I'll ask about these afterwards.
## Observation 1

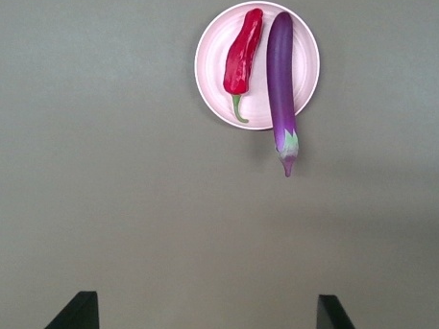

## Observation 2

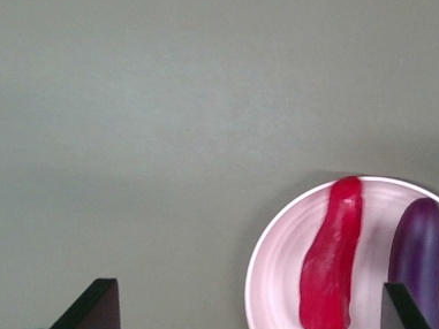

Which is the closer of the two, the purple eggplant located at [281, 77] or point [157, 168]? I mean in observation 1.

the purple eggplant located at [281, 77]

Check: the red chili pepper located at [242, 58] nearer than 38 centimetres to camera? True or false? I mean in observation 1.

false

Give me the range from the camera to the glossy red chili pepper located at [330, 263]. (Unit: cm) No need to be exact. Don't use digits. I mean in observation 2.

thirty-four centimetres

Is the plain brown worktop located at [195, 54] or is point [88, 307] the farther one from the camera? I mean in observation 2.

the plain brown worktop located at [195, 54]

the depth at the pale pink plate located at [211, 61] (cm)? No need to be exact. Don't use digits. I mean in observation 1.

sixty-one centimetres

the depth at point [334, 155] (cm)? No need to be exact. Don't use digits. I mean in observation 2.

thirty-seven centimetres

